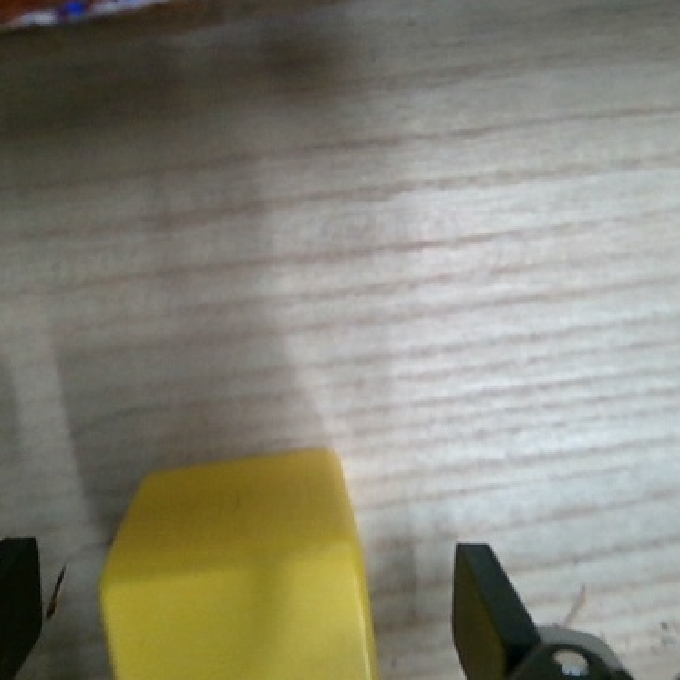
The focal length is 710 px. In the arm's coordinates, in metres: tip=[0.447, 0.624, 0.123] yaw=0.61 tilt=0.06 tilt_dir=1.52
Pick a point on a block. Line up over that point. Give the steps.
Block: at (236, 615)
Going straight down, the gripper lands at: (253, 560)
Offset right in the image ≈ -0.002 m
Offset up in the image ≈ 0.006 m (measured in the arm's xy plane; from this camera angle, the point appears below the landing spot)
Image right, in the arm's axes = (cos(yaw), sin(yaw)) = (cos(0.61), sin(0.61)) = (0.820, 0.573)
Image up, in the arm's axes = (-sin(yaw), cos(yaw)) = (-0.573, 0.820)
Move = offset right × image right + offset up × image up = -0.002 × (0.820, 0.573) + 0.006 × (-0.573, 0.820) = (-0.005, 0.004) m
Target = tip + move = (0.447, 0.624) + (-0.005, 0.004) = (0.442, 0.628) m
Length of the move = √((-0.005)² + 0.004²) = 0.006 m
Already lined up (within 0.02 m)? 0.006 < 0.02, so yes
